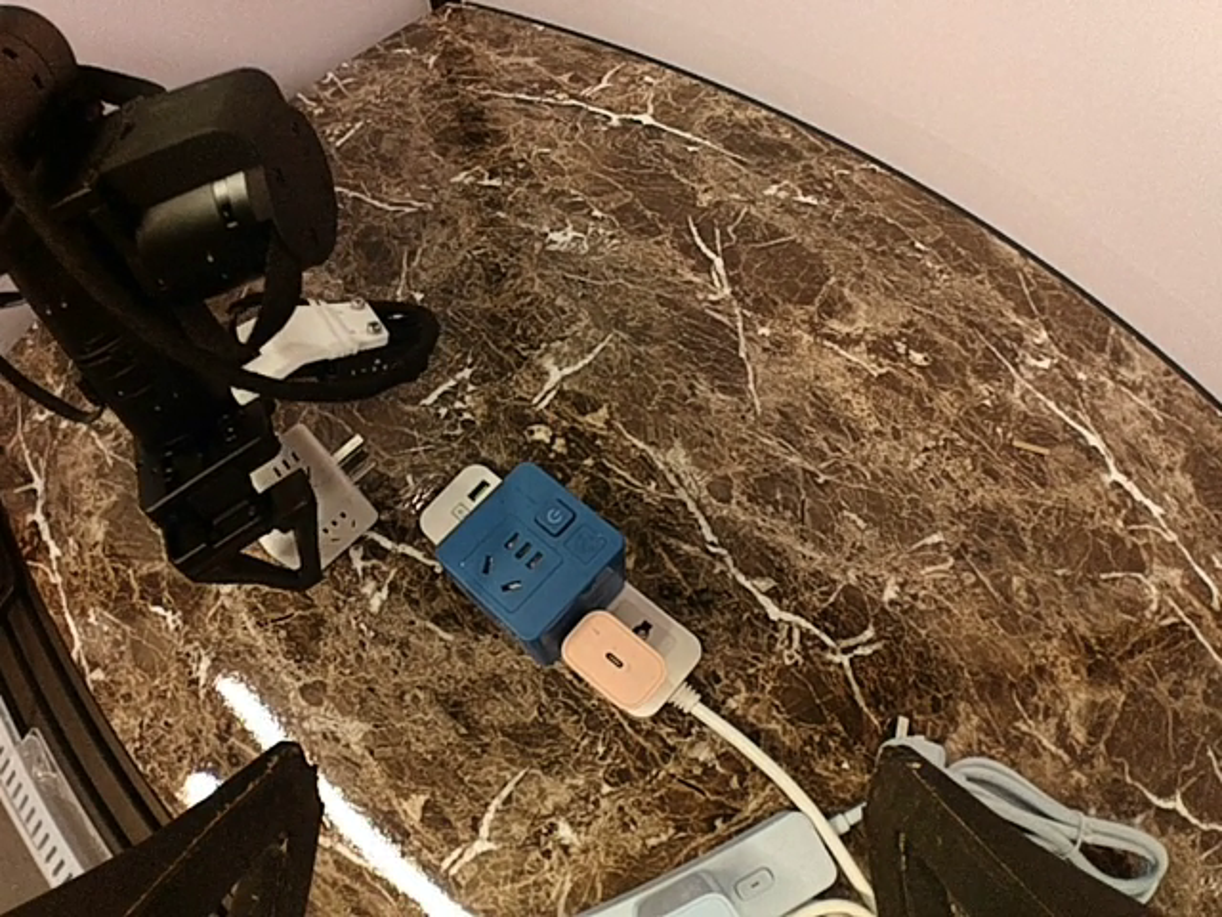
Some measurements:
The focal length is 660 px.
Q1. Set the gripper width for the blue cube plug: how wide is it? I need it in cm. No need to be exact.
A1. The blue cube plug: about 6 centimeters.

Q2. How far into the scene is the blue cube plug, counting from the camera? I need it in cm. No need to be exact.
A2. Its depth is about 26 centimeters.

